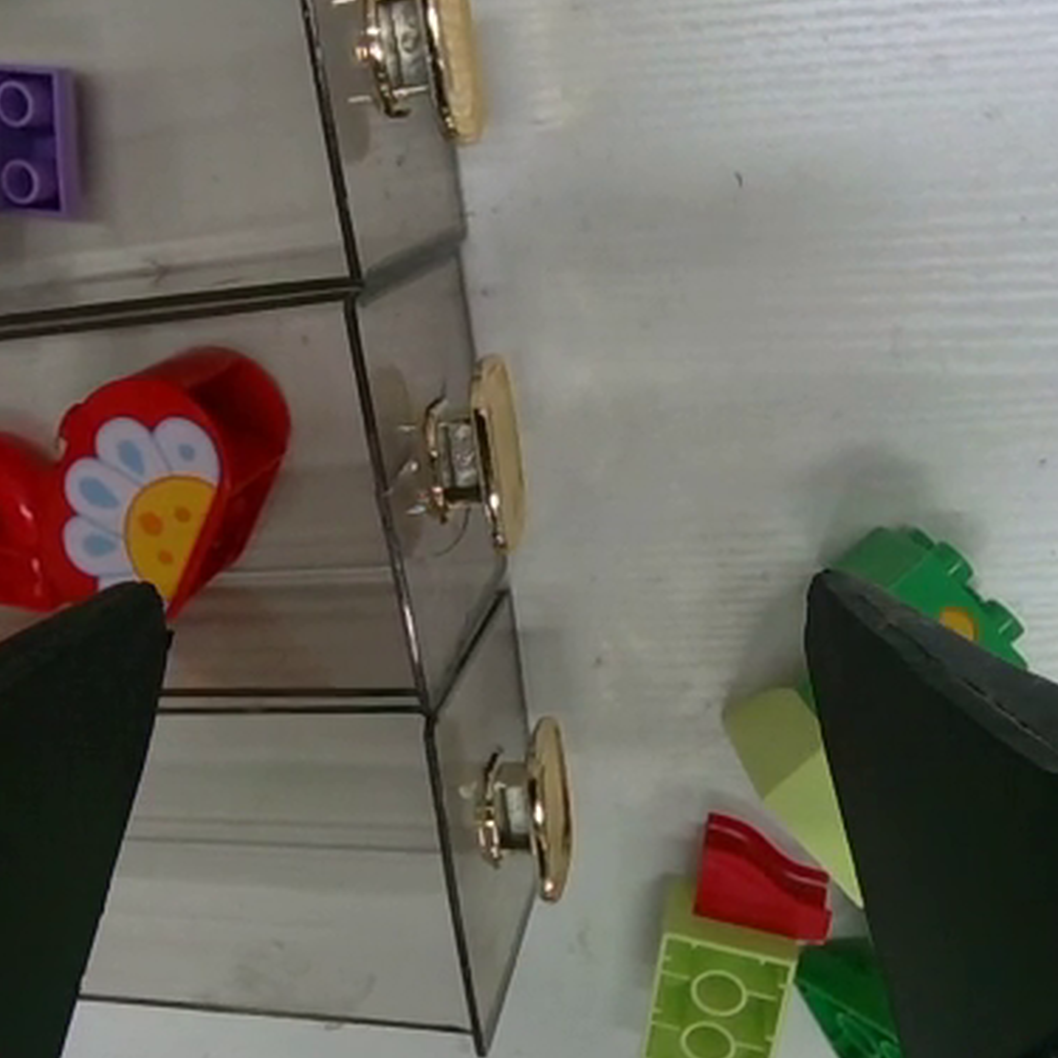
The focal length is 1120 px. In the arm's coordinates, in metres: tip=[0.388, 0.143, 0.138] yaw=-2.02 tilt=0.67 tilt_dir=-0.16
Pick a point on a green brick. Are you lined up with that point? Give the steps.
Green brick: pixel (720, 971)
Where the gripper would land if lowered straight down: (609, 428)
Error right in the image ≈ 0.029 m
Error up in the image ≈ -0.129 m
Image right, in the arm's axes = (cos(yaw), sin(yaw)) = (cos(-2.02), sin(-2.02)) = (-0.434, -0.901)
Image up, in the arm's axes = (-sin(yaw), cos(yaw)) = (0.901, -0.434)
Move = error right × image right + error up × image up = 0.029 × (-0.434, -0.901) + (-0.129) × (0.901, -0.434) = (-0.129, 0.030) m
Goal = tip + move = (0.388, 0.143) + (-0.129, 0.030) = (0.259, 0.173) m
Length of the move = √((-0.129)² + 0.030²) = 0.132 m
Lined up (within 0.02 m)? 0.132 ≥ 0.02, so no
